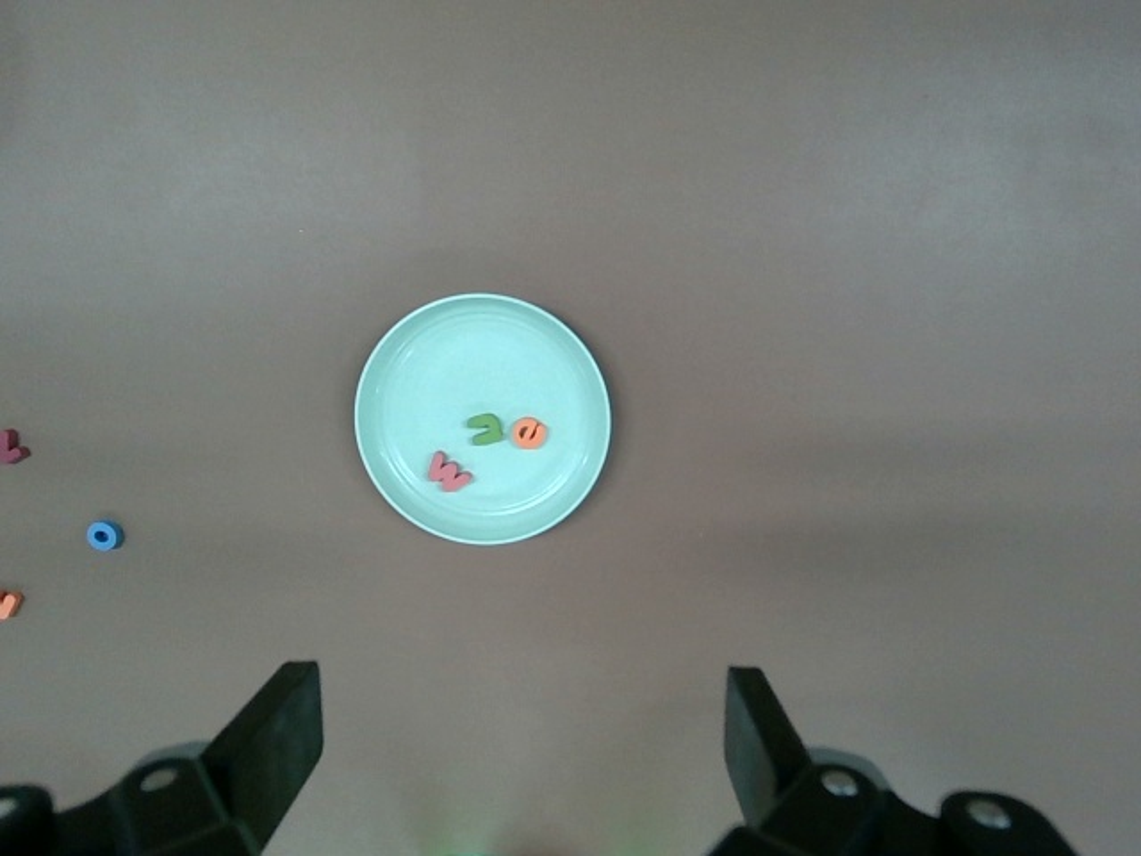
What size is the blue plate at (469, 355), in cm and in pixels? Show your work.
Real span ≈ 19.7 cm
Opposite edges: (391, 328), (572, 508)
Apparent span = √((572 − 391)² + (508 − 328)²) = 255 px
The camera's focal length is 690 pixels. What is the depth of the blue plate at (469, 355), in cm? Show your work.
Depth = focal length × real span / apparent span = 690 × 19.7 / 255 = 53.3 cm
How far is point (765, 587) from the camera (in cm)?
58.5
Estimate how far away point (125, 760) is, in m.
0.63
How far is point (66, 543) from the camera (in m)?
0.58
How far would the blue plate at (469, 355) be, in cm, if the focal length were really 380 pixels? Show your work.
Depth = focal length × real span / apparent span = 380 × 19.7 / 255 = 29.4 cm
